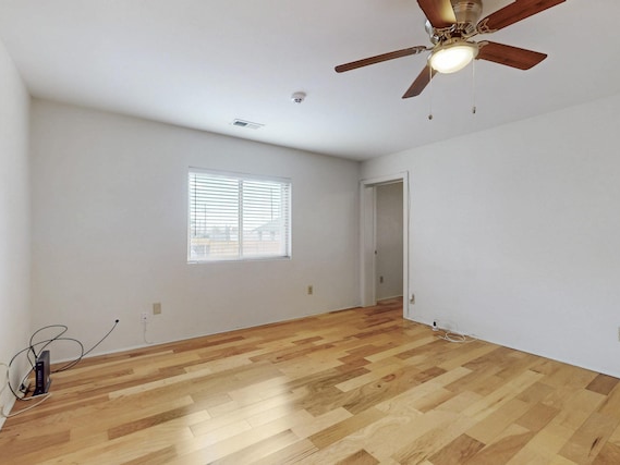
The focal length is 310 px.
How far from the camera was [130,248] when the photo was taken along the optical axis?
2.94 metres

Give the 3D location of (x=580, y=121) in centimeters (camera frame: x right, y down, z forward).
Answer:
(229, -94, 258)

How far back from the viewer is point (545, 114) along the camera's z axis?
2.77m

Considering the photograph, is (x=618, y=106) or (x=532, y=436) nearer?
(x=532, y=436)

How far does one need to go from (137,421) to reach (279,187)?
2811 millimetres

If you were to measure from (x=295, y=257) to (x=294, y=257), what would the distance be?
0.06ft

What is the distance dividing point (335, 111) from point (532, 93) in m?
1.55

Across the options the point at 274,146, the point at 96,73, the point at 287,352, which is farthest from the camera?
the point at 274,146

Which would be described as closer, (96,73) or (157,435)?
(157,435)

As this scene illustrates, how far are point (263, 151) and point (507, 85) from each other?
253 centimetres

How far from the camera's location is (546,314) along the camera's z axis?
280 centimetres

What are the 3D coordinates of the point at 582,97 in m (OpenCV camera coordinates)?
(2.19, -1.09, 2.46)

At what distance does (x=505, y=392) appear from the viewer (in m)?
2.16

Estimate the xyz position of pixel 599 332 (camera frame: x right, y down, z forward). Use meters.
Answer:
(2.37, 0.82, 2.50)

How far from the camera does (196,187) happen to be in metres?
3.34

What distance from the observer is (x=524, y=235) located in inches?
115

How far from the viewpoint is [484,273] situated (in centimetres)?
326

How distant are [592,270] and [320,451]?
2.61 metres

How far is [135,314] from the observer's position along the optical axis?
297 centimetres

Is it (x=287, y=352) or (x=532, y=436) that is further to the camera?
(x=287, y=352)

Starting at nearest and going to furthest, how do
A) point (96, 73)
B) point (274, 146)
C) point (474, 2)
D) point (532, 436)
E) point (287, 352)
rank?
1. point (474, 2)
2. point (532, 436)
3. point (96, 73)
4. point (287, 352)
5. point (274, 146)

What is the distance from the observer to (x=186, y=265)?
3.24 m

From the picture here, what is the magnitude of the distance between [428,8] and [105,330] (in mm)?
3367
